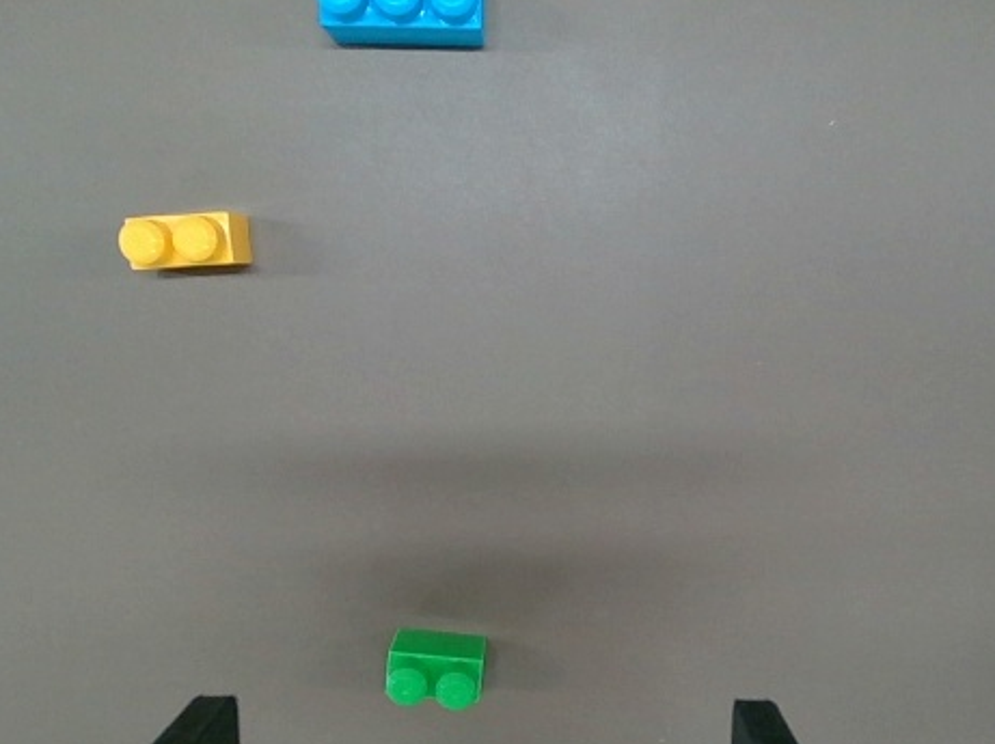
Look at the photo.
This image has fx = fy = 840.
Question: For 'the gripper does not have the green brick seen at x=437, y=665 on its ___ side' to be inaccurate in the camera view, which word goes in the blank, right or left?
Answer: left

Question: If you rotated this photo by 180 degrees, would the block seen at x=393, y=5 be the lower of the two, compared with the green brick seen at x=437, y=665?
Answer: yes

